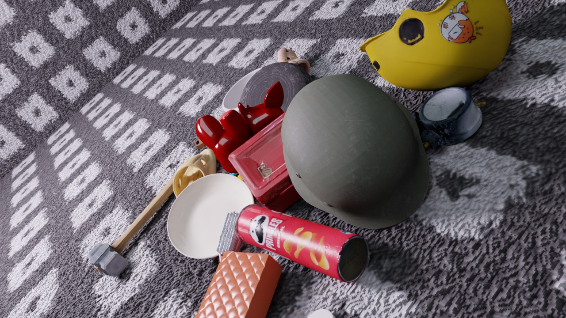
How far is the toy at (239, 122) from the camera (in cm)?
84.4
